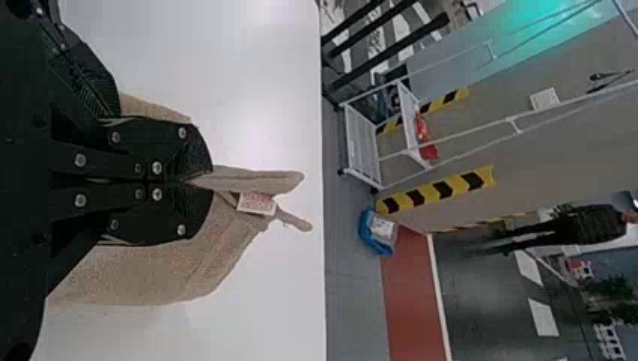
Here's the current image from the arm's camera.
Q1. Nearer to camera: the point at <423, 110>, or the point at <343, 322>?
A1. The point at <343, 322> is closer.

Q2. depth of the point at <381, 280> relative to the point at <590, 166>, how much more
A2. My estimate is 1.3 ft.

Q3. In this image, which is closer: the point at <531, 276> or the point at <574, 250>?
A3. That would be the point at <531, 276>.

